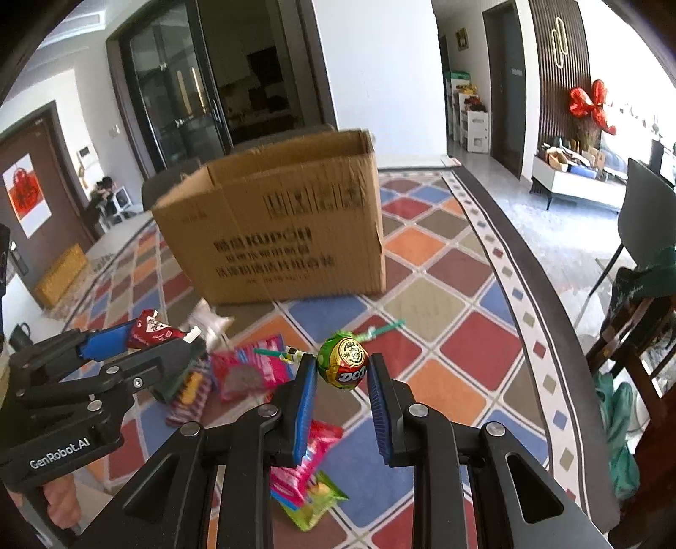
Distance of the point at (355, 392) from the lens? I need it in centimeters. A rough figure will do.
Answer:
About 21 centimeters
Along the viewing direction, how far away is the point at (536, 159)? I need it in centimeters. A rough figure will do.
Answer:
About 158 centimeters
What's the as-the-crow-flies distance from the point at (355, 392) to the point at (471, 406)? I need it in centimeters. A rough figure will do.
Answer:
About 10 centimeters
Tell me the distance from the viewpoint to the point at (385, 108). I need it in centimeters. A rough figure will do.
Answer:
About 111 centimeters
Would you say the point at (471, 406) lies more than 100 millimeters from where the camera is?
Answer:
Yes
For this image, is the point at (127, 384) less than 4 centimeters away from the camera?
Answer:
No
